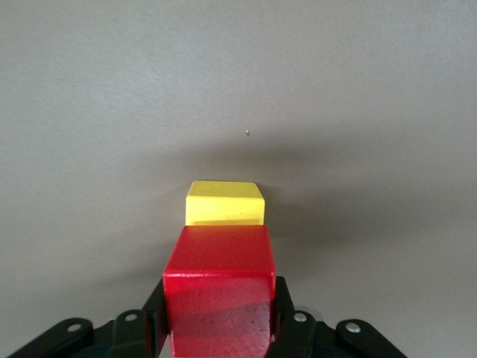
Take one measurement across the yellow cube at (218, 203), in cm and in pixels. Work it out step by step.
True size ~ 4.8 cm
Opposite edges: (185, 203), (264, 203)
Apparent size = 264 - 185 = 79 px
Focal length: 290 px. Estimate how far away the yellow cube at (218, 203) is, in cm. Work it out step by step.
Depth = focal length * true size / apparent size = 290 * 4.8 / 79 = 17.6 cm
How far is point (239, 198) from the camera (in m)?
0.177
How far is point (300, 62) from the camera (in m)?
0.215
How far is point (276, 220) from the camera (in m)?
0.240
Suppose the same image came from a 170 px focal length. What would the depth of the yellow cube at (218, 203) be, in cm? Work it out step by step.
Depth = focal length * true size / apparent size = 170 * 4.8 / 79 = 10.3 cm
